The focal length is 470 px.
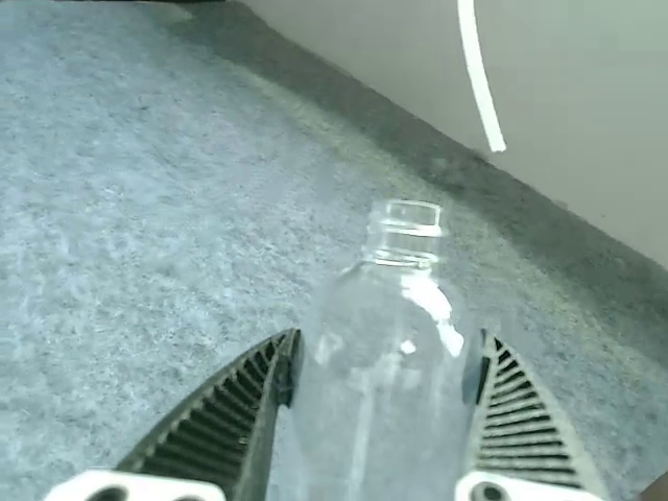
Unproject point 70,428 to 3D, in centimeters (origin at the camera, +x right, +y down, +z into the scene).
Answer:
(-11.5, 7.4, 19.7)

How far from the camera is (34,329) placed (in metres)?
0.227

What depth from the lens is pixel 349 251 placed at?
1.080ft

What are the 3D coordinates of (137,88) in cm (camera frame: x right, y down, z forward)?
(-18.9, -14.8, 42.8)

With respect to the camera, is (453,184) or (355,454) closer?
(355,454)

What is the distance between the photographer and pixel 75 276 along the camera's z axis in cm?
25.6

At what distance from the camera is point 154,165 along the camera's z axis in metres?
0.348

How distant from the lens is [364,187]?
397mm

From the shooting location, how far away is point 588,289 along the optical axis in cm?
36.4

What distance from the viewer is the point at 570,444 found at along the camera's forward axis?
0.083 metres

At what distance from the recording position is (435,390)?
0.343 ft

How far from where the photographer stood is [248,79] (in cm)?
49.9

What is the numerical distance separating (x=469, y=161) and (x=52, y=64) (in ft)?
1.326

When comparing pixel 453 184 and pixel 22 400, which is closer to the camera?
pixel 22 400

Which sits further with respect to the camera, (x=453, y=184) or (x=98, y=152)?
(x=453, y=184)

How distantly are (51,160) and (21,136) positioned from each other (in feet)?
0.124

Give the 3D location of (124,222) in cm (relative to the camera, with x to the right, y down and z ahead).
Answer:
(-13.8, -1.8, 29.5)

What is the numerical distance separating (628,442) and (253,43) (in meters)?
0.554

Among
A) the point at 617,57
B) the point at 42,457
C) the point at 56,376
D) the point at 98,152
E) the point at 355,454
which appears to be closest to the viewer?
the point at 355,454

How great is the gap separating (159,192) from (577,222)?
36.4 centimetres

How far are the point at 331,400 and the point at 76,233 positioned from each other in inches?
9.38

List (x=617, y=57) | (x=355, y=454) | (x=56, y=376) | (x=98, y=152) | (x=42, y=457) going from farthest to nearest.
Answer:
1. (x=617, y=57)
2. (x=98, y=152)
3. (x=56, y=376)
4. (x=42, y=457)
5. (x=355, y=454)

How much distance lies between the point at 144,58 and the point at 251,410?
1.579 ft
